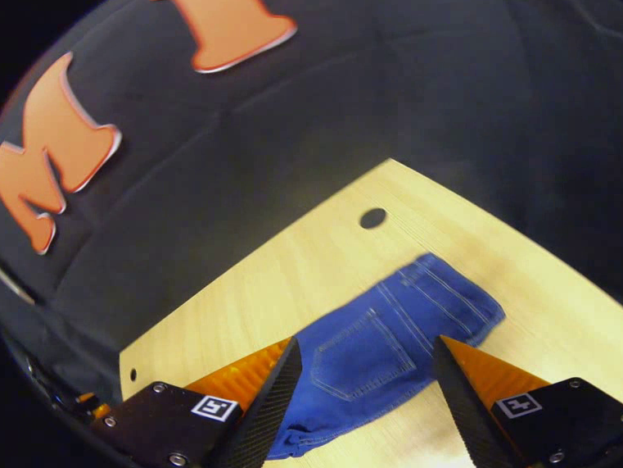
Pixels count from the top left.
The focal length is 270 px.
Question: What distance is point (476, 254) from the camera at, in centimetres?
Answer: about 21.4 cm

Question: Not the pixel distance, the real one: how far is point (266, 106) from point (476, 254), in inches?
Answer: about 12.0 in

